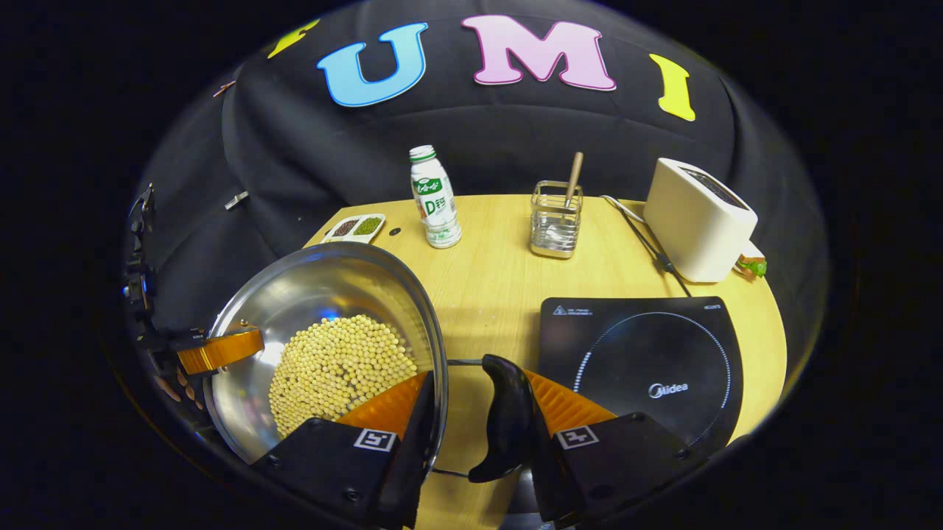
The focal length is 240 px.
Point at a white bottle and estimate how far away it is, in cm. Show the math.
Location: (433, 195)
Endpoints: (415, 201), (453, 192)
Size in the image = sqrt((453 - 415)**2 + (201 - 192)**2) = 39 px
Real size ~ 6.3 cm
Distance = focal length * real size / size in the image = 240 * 6.3 / 39 = 38.8 cm
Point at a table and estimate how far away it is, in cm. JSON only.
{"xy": [486, 280], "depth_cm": 36.1}
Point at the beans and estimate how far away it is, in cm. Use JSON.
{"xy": [339, 368], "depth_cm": 18.2}
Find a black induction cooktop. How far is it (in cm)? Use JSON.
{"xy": [641, 361], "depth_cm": 17.6}
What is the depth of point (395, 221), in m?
0.54
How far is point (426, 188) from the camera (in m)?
0.34
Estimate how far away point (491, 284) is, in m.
0.35
